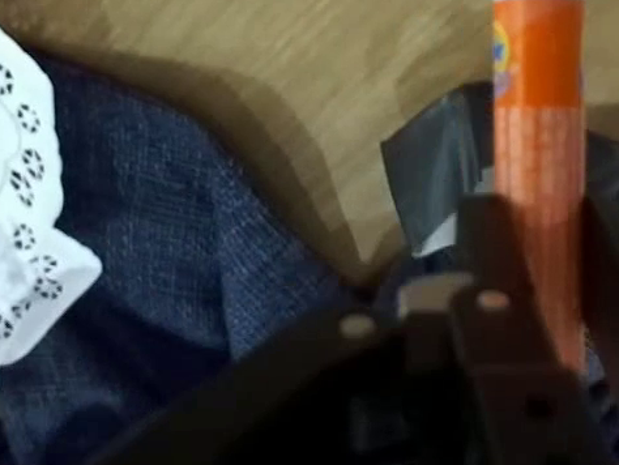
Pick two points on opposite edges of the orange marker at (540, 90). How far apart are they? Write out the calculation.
Physical size ≈ 1.5 cm
Endpoints: (495, 90), (581, 90)
Apparent size = 581 - 495 = 86 px
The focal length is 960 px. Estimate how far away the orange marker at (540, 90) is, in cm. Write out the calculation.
Depth = focal length · physical size / apparent size = 960 · 1.5 / 86 = 16.7 cm
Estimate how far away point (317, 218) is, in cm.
39.1
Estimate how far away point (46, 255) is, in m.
0.371
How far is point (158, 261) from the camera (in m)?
0.395
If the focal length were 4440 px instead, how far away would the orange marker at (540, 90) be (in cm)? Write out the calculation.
Depth = focal length · physical size / apparent size = 4440 · 1.5 / 86 = 77.4 cm
